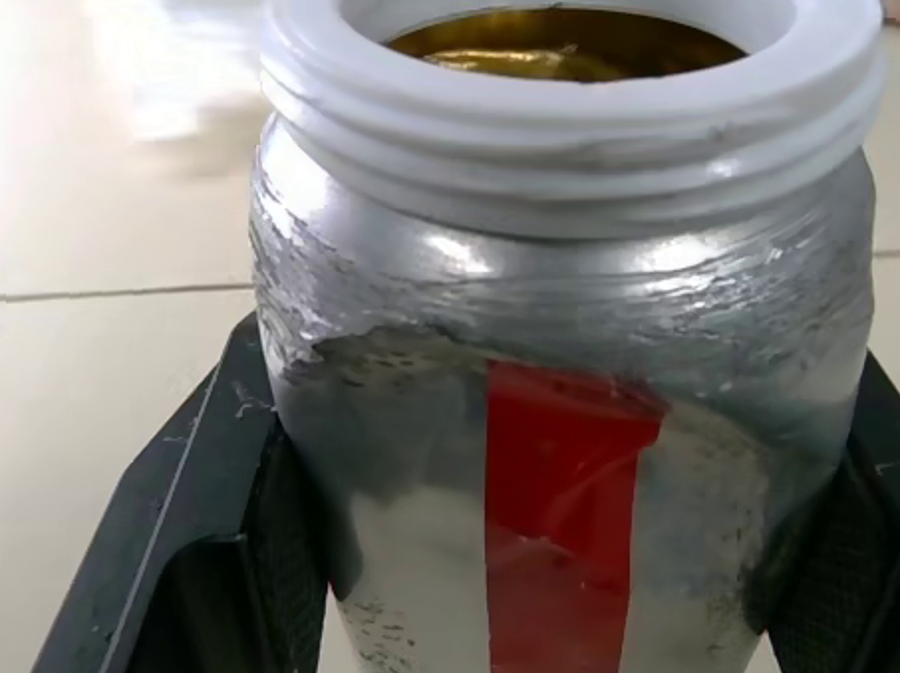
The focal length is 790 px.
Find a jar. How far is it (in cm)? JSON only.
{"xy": [561, 360], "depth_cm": 5.3}
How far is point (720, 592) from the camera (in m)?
0.064
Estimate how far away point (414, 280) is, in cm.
5.3
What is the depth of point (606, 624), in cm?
6.4
